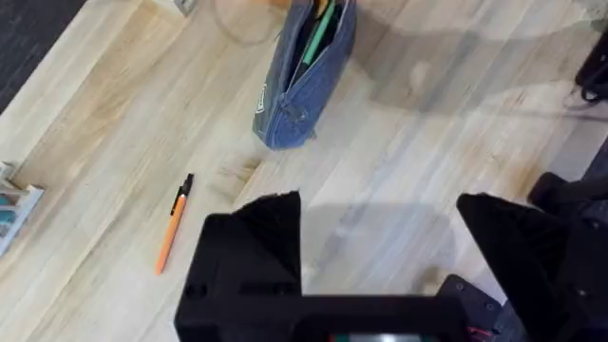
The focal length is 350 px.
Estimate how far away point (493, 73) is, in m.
0.468
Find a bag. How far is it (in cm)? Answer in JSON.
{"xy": [306, 77], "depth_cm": 41.0}
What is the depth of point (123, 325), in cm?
47.7
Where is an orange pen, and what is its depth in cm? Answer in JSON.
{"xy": [173, 223], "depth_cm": 48.4}
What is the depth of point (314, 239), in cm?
46.3
